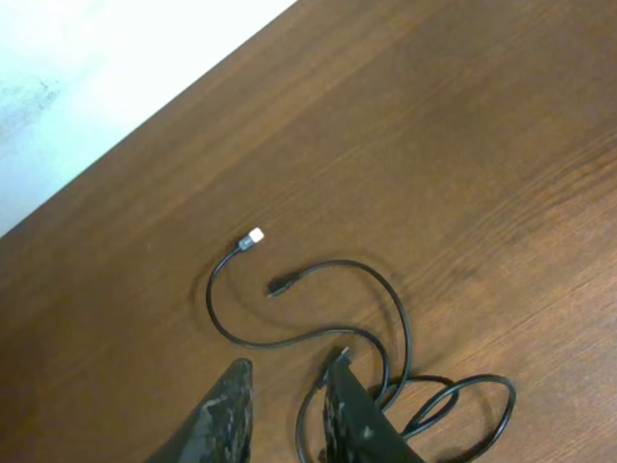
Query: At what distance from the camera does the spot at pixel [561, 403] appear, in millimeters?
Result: 385 millimeters
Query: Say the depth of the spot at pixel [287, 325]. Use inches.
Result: 18.7 inches
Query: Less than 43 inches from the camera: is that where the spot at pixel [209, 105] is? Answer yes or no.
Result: Yes
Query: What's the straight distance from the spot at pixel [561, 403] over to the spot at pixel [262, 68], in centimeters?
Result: 50.3 centimeters
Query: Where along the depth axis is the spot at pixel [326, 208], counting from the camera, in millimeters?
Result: 496 millimeters
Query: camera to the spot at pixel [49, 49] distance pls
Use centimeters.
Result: 46.0 centimeters
